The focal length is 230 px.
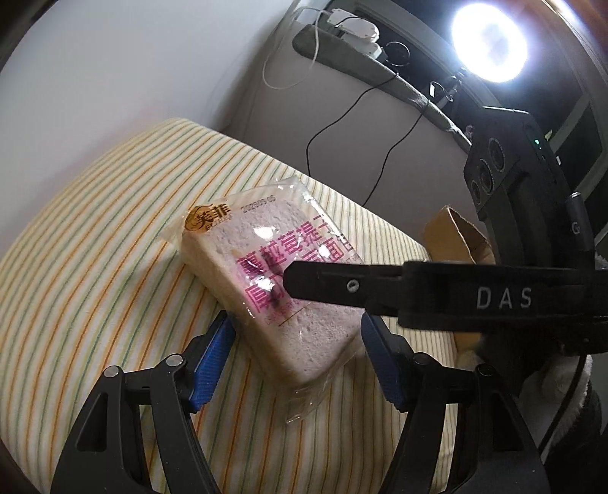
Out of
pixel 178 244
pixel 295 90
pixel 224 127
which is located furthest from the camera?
pixel 224 127

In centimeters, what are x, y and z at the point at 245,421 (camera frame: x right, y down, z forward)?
(-2.8, 8.9, 9.7)

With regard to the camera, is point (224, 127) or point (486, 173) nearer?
point (486, 173)

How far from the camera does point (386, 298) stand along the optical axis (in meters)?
0.078

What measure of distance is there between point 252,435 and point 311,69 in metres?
0.587

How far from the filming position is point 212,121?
0.402 metres

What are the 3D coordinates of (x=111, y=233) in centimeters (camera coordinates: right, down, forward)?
(-12.2, -1.2, 11.6)

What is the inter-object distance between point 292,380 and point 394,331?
0.408ft

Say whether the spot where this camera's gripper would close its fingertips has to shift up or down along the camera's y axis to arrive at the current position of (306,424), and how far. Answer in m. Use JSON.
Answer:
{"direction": "down", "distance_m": 0.066}

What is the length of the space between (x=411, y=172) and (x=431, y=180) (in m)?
0.068

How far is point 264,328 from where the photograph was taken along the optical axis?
4.05 inches

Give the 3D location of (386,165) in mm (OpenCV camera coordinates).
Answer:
(223, -221, 538)

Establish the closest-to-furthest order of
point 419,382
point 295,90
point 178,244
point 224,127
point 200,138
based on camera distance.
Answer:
point 419,382 < point 178,244 < point 200,138 < point 295,90 < point 224,127

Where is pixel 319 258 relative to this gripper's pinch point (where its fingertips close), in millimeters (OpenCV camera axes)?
(12, -31, 1)

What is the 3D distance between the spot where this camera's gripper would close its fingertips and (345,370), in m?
0.058

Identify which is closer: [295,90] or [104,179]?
[104,179]

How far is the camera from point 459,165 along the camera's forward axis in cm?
48.9

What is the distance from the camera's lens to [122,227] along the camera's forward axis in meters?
0.123

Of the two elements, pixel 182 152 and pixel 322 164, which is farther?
pixel 322 164

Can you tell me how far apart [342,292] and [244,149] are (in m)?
0.209

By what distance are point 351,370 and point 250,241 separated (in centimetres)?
11.0

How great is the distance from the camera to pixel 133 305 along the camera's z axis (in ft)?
0.339

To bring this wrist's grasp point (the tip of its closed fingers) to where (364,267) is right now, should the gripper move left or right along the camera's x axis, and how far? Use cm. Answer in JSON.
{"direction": "right", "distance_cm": 2.6}

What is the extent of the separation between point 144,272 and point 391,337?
0.137 m

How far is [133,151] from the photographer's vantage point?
0.160 metres

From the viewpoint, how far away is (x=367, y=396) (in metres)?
0.138

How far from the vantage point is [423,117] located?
0.428m
